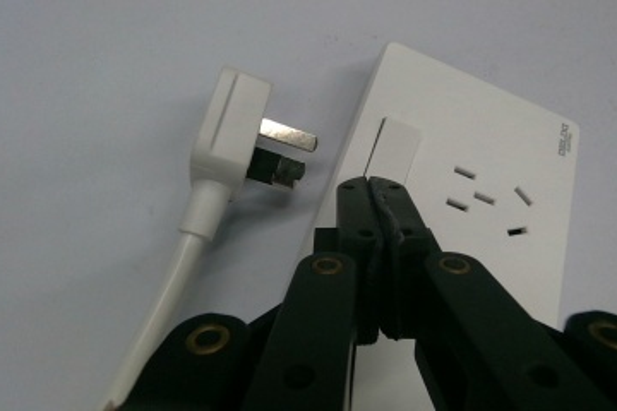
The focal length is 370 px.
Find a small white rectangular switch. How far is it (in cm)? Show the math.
Position in the image: (395, 149)
Opposite edges: (374, 145), (412, 159)
Apparent span = √((412 − 374)² + (159 − 145)²) = 40 px
Physical span ≈ 1.4 cm
Distance = focal length × physical span ÷ apparent span = 370 × 1.4 ÷ 40 = 12.9 cm
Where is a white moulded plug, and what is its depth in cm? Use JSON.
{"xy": [230, 131], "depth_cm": 10.8}
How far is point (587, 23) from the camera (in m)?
0.20
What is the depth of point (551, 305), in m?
0.12
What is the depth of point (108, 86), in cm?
13.7
